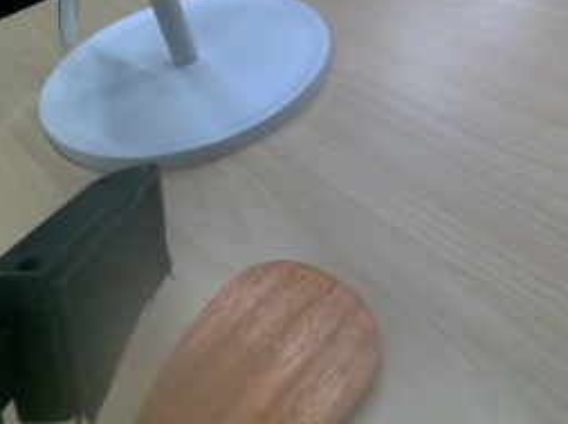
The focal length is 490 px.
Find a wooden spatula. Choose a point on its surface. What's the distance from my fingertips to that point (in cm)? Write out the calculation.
Where the fingertips would meet: at (365, 182), depth ≈ 11.2 cm
Wooden spatula: at (277, 355), depth ≈ 18.9 cm
Ahead = object depth - fingertip depth = 18.9 - 11.2 = 7.7 cm
Right of the fingertips ≈ -2.8 cm
Down from the fingertips ≈ 7.2 cm
Distance = √(ahead² + right² + down²) = √(7.7² + (-2.8)² + 7.2²) = 10.9 cm
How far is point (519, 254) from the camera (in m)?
0.216
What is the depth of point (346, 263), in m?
0.224
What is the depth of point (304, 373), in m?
0.183
